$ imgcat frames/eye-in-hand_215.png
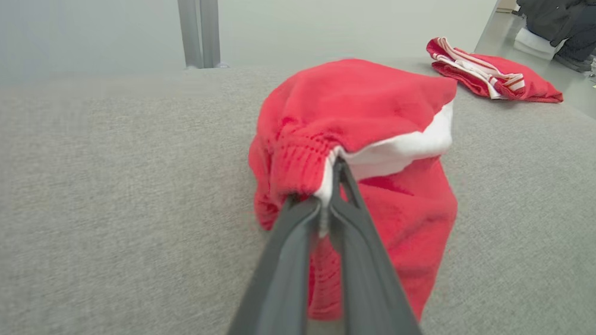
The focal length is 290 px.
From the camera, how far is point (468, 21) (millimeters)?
917
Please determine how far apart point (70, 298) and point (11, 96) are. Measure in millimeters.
246
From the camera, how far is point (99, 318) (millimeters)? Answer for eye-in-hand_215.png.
152
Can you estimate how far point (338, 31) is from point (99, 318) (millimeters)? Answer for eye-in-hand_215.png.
772
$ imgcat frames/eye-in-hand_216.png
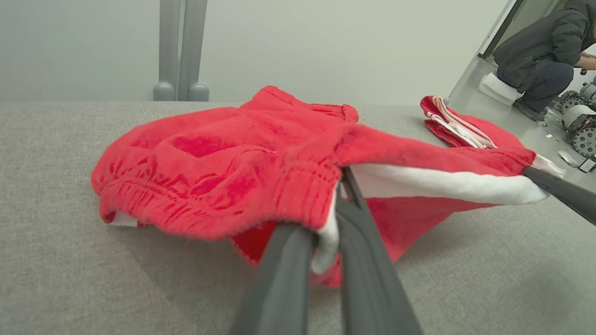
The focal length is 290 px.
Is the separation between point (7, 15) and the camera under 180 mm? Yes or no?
No
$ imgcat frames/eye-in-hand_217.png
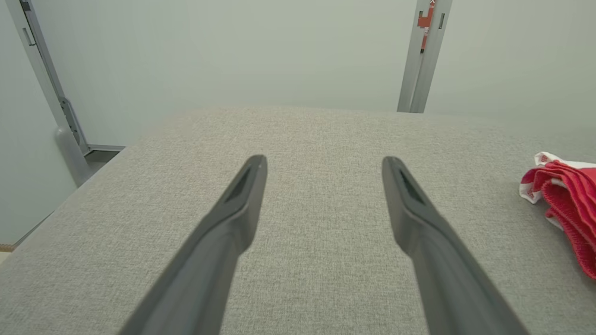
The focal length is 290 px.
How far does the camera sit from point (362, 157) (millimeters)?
346
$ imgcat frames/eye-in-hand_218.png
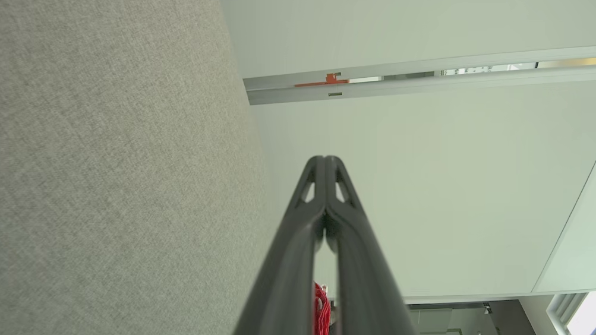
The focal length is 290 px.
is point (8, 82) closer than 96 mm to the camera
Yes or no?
No
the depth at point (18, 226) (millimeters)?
134
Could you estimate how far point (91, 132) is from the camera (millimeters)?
168
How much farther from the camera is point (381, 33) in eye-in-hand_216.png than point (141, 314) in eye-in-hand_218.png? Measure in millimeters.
537
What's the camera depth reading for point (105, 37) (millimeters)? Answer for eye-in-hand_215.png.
552
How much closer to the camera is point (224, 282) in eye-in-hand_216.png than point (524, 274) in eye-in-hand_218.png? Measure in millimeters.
811
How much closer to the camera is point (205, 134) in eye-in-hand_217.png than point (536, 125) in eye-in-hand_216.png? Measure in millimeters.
1673
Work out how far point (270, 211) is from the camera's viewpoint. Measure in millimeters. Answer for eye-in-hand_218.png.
490
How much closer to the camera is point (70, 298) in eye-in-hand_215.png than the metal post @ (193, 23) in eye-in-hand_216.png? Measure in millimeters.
383
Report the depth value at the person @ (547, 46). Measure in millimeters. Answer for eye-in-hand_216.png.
1863
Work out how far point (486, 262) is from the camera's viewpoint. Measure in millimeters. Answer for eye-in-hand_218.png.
962
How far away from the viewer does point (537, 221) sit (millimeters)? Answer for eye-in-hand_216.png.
357
